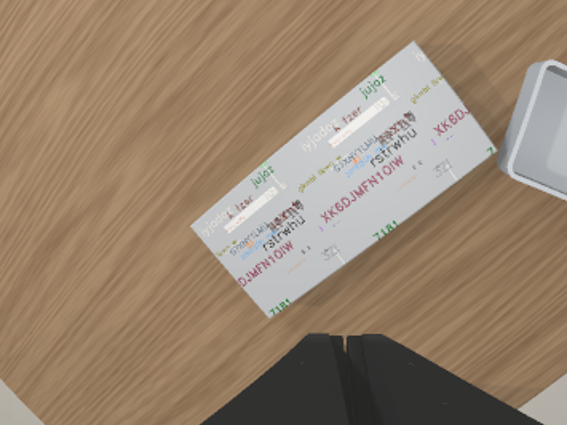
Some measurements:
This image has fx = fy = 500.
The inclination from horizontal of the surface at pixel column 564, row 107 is 0 deg.
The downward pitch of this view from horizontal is 73 deg.
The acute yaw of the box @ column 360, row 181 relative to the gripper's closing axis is 42 deg.
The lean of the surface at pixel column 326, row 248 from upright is 90 deg.
